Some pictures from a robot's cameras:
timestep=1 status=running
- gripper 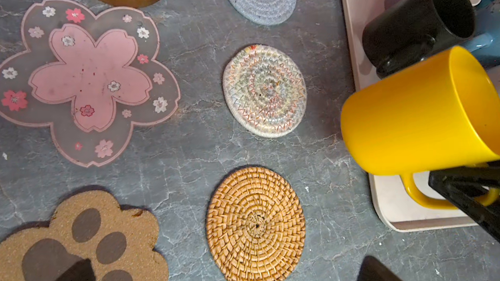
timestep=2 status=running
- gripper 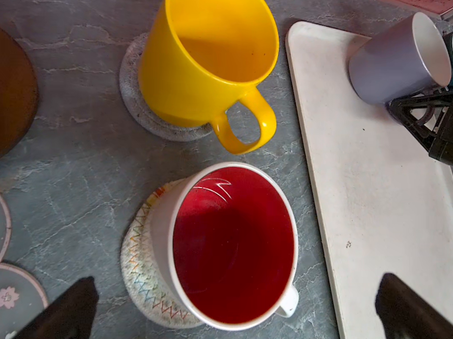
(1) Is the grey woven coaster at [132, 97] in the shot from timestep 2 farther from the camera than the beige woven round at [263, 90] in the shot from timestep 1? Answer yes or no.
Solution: No.
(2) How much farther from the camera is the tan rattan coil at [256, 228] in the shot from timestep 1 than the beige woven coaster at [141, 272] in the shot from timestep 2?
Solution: 2.3 in.
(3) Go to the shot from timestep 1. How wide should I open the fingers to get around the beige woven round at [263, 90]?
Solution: 4.1 in.
